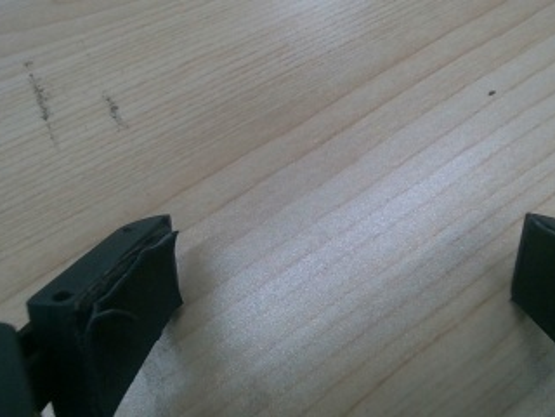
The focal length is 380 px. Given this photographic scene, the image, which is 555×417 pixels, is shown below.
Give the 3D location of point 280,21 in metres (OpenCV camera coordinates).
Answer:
(0.001, -0.068, 0.137)

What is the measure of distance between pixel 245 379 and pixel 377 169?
0.068 meters

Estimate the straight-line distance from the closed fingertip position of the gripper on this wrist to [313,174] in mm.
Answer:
18

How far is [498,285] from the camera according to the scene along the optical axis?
9.4cm

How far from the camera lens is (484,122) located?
0.370ft

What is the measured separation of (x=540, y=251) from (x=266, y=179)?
0.234 feet

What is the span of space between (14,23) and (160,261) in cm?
13.1

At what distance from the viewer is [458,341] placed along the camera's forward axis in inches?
3.54

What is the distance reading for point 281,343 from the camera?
0.094 metres

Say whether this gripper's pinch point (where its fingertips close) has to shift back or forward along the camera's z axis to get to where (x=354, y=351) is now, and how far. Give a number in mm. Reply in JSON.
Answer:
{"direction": "back", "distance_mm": 20}

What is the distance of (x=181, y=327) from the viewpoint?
0.098 metres

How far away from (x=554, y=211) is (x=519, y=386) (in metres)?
0.049

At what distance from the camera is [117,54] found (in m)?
0.138

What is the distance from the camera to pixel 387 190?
0.107m

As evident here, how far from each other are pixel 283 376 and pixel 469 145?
3.34 inches

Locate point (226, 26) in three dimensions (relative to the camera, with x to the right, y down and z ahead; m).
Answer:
(-0.018, -0.066, 0.138)

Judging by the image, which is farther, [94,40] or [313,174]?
[94,40]

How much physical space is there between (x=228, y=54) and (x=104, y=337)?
4.06 inches

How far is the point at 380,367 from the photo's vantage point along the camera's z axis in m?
0.090

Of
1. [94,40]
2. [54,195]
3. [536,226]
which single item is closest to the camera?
[536,226]

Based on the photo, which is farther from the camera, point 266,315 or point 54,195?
point 54,195

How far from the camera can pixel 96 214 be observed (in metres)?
0.114

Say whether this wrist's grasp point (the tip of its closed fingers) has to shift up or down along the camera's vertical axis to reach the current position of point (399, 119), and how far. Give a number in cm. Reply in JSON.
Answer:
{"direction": "up", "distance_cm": 3.5}

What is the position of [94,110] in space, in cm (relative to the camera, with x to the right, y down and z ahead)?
(-6.1, -3.3, 12.9)

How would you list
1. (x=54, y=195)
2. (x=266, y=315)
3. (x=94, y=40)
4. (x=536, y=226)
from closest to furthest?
(x=536, y=226) → (x=266, y=315) → (x=54, y=195) → (x=94, y=40)

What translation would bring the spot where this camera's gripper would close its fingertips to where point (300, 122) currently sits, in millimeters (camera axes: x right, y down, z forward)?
(-11, -34, 8)

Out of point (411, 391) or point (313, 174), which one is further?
point (313, 174)
